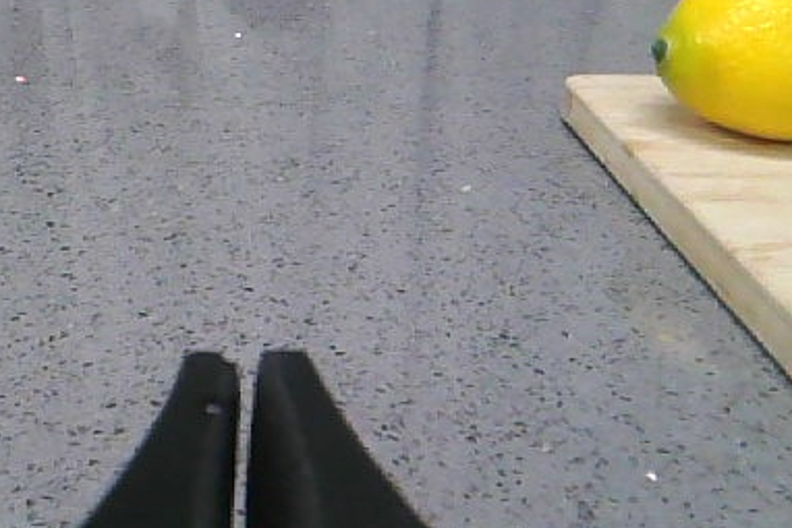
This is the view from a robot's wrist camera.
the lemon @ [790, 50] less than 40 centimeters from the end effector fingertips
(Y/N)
Y
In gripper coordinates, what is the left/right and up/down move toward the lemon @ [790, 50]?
18.2 centimeters right, 2.1 centimeters down
